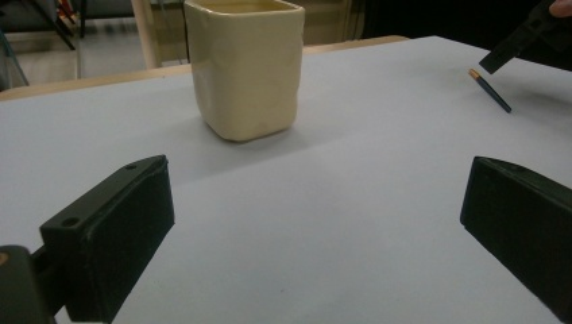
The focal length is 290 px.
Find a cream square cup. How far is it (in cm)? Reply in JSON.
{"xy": [243, 31], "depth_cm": 21.3}
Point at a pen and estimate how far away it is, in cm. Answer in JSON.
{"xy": [474, 73], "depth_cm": 45.0}
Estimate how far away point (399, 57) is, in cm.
52.0
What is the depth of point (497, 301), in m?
0.161
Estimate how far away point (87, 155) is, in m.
0.253
